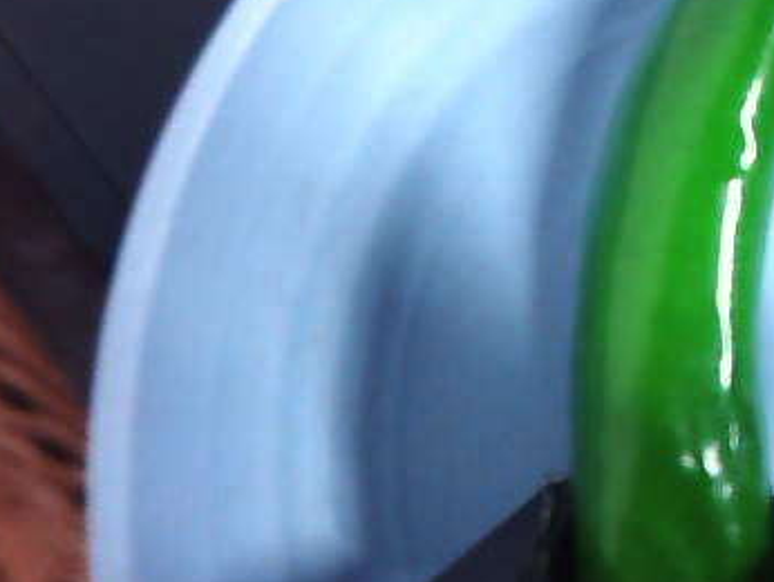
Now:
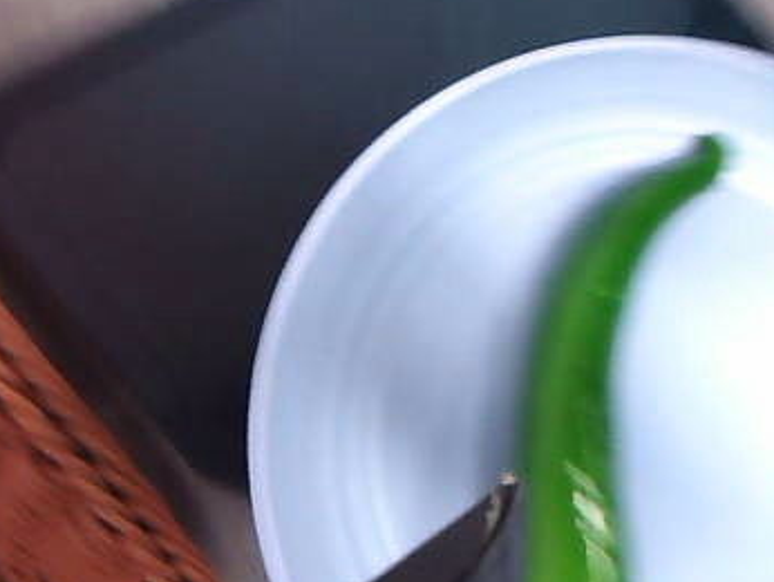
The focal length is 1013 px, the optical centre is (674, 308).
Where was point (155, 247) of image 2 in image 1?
[102, 23]
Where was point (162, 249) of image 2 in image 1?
[112, 27]
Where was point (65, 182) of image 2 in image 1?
out of view
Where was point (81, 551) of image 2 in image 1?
out of view
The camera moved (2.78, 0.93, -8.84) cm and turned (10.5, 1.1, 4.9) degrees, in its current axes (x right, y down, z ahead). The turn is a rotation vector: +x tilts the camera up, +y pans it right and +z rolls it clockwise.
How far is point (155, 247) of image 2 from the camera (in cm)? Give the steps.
Same point in image 1: (102, 23)
Lens distortion: small
Corrected for the turn = (102, 23) rotated by (-10.5, -1.1, -4.9) degrees = (79, 262)
Disparity in x = 79 - 155 = -76 px
Pixels from centre = 79 - 674 = -595 px
Depth = (focal length * move right - pixels from centre * move ahead) / disparity = (1013 * 2.78 - (-595) * (-8.84)) / (-76) = (2816.14 - 5259.8) / (-76) = -2443.66 / (-76) = 32.2 cm
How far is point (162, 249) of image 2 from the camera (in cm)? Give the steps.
Same point in image 1: (112, 27)
Lens distortion: small
Corrected for the turn = (112, 27) rotated by (-10.5, -1.1, -4.9) degrees = (89, 265)
Disparity in x = 89 - 162 = -73 px
Pixels from centre = 89 - 674 = -585 px
Depth = (focal length * move right - pixels from centre * move ahead) / disparity = (1013 * 2.78 - (-585) * (-8.84)) / (-73) = (2816.14 - 5171.4) / (-73) = -2355.26 / (-73) = 32.3 cm
